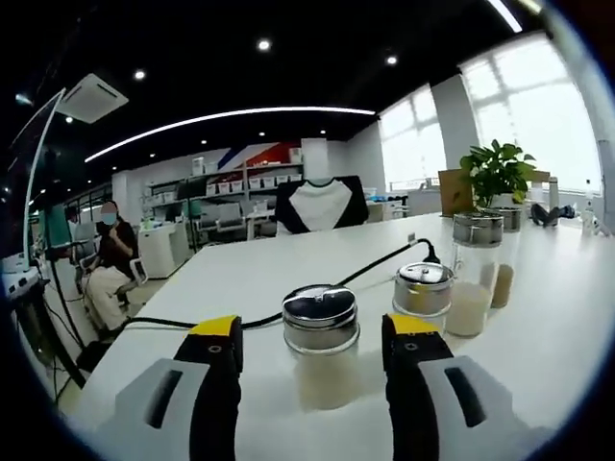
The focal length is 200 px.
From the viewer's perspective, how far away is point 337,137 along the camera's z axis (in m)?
5.126

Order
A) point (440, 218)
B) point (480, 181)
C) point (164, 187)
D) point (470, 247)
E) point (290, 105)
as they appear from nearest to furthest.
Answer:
1. point (470, 247)
2. point (480, 181)
3. point (440, 218)
4. point (290, 105)
5. point (164, 187)

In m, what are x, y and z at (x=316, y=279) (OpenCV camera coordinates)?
(0.004, 0.093, 0.365)

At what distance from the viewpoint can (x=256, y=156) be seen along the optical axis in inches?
187.61

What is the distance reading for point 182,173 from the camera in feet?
13.948

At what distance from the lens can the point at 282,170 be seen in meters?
4.844

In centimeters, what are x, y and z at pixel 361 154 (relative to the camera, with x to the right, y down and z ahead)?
(121.5, -189.9, 482.6)

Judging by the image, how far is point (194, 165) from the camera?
13.630 ft

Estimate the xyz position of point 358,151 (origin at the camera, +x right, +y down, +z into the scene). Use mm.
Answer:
(1173, -2027, 4952)

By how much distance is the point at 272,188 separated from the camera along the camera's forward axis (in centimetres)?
471.5

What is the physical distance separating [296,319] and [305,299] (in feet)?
0.061

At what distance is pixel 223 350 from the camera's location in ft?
0.241

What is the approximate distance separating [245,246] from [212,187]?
175.77 inches

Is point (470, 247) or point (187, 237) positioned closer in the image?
point (470, 247)

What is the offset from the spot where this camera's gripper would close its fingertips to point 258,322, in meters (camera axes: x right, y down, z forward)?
(-0.065, 0.062, 0.093)

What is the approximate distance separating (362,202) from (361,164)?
4320mm

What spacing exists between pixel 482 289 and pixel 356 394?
0.143 metres

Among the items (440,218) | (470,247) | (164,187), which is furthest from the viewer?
(164,187)

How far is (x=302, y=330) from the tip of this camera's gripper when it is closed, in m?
0.030

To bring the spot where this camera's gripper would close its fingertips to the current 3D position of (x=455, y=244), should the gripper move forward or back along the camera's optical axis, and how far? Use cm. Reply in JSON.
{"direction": "forward", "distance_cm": 2.4}

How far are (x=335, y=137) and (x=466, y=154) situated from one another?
374.5 cm

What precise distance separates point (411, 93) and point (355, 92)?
1111mm

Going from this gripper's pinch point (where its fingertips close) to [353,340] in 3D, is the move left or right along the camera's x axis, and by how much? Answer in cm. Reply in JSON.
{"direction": "right", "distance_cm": 2.4}

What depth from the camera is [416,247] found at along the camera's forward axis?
1.587 feet

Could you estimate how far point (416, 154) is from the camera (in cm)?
303.1

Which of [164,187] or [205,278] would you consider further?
[164,187]

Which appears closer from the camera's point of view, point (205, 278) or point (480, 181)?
point (205, 278)
